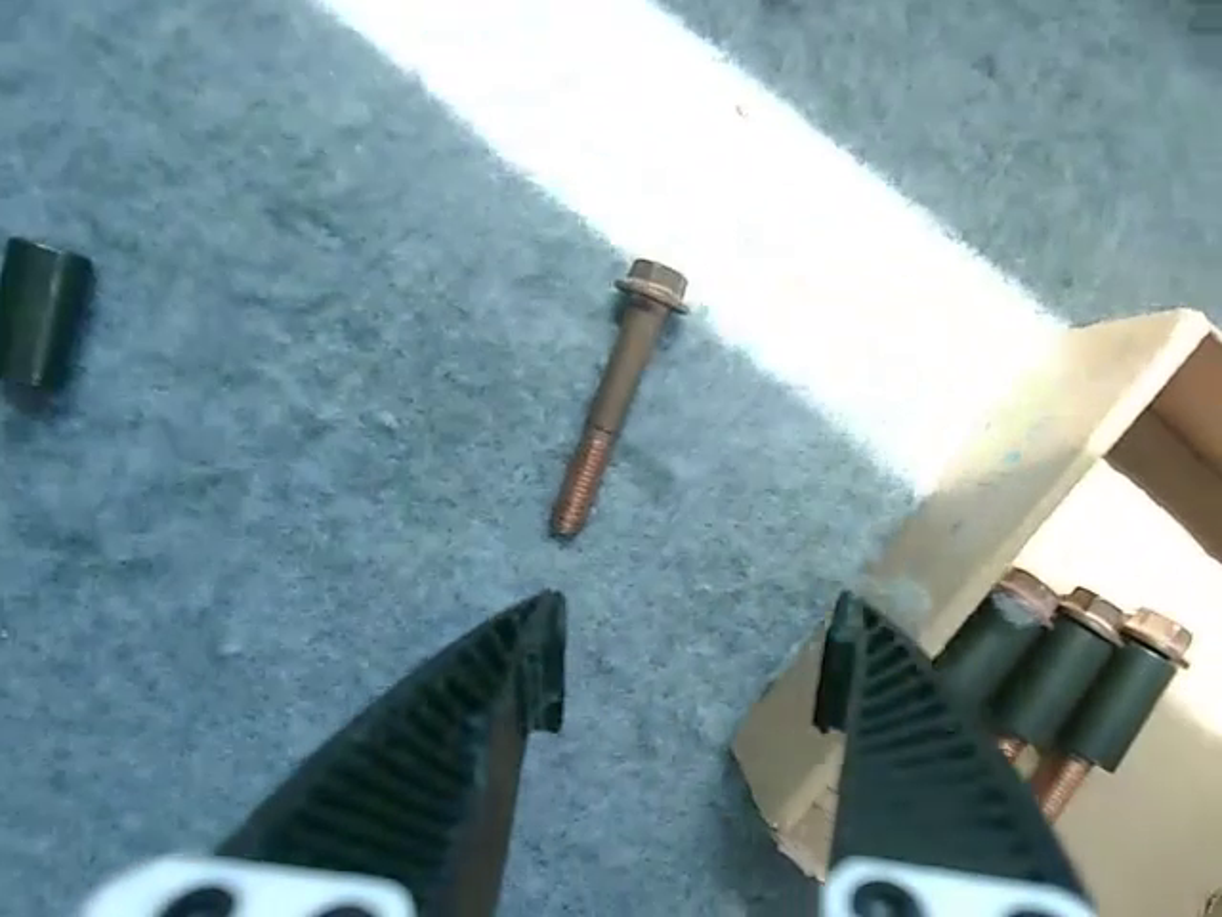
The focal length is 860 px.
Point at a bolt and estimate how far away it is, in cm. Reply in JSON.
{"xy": [615, 398], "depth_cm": 22.2}
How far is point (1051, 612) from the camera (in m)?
0.225
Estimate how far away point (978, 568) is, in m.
0.191
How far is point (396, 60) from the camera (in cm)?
22.3
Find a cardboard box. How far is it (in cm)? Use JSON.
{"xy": [957, 556], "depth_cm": 20.3}
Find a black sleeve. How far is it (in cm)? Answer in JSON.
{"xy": [41, 316], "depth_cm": 20.5}
